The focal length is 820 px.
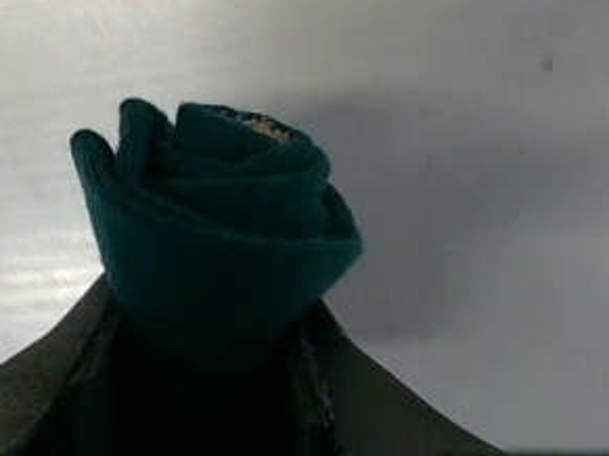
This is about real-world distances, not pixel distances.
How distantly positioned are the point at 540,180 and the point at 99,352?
150 millimetres

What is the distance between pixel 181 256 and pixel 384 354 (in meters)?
0.133

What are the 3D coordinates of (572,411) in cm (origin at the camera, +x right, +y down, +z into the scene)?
(7.5, 5.1, 23.8)

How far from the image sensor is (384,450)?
75 mm

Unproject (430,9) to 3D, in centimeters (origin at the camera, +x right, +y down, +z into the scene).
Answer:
(3.2, -5.6, 20.8)

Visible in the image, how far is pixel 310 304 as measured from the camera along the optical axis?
0.396 feet

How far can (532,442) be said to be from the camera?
0.788 ft

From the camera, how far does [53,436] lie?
77 mm

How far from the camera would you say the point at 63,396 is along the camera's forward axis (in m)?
0.088

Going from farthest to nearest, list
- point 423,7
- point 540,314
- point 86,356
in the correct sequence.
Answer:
point 540,314 → point 423,7 → point 86,356

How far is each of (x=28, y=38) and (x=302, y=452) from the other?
16.4 centimetres

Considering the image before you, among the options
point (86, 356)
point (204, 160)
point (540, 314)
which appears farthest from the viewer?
point (540, 314)

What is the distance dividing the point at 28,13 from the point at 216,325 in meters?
0.132

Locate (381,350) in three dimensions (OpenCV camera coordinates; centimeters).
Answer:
(2.1, 3.4, 23.3)

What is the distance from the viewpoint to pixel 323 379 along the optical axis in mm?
96

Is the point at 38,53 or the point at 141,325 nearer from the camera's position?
the point at 141,325

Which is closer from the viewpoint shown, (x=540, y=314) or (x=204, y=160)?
(x=204, y=160)

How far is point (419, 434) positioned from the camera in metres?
0.080

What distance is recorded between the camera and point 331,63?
8.35 inches

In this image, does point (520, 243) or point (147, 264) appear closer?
point (147, 264)

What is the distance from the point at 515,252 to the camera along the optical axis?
0.739 feet

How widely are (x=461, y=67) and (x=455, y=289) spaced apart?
0.197 ft

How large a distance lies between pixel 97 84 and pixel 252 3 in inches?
1.83
